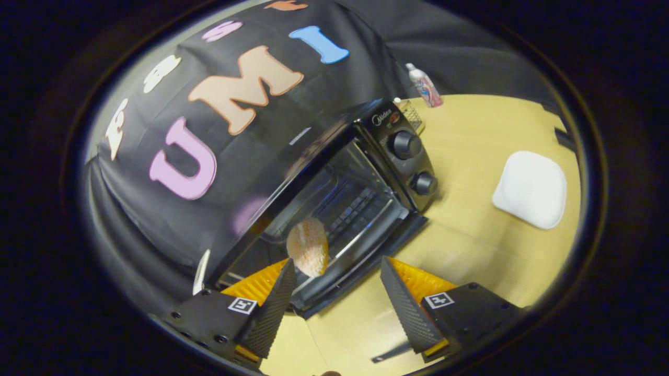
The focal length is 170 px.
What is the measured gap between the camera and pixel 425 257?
0.205 metres

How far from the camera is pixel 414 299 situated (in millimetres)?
70

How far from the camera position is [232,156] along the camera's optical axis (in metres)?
0.514

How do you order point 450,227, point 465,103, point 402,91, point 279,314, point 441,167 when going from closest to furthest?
point 279,314, point 450,227, point 441,167, point 465,103, point 402,91

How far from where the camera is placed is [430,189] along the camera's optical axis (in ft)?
0.660

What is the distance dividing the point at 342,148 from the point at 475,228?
217 mm

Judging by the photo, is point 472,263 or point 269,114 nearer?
point 472,263

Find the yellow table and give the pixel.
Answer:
[471, 230]

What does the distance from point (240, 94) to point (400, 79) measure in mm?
747

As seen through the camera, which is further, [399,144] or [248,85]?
[248,85]

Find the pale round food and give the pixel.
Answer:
[308, 246]

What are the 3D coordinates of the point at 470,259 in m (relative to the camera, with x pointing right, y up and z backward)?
(0.170, -0.096, -0.156)

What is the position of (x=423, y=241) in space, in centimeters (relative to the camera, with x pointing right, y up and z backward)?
(12.7, -8.0, -22.6)

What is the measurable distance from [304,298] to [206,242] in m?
0.649

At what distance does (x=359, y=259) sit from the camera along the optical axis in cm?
22.4

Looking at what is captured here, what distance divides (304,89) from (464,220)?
66.0cm

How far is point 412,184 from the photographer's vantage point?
0.678ft

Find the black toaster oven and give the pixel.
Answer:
(334,193)

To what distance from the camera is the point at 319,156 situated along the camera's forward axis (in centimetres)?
14.6

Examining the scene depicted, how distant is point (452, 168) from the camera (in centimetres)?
27.4
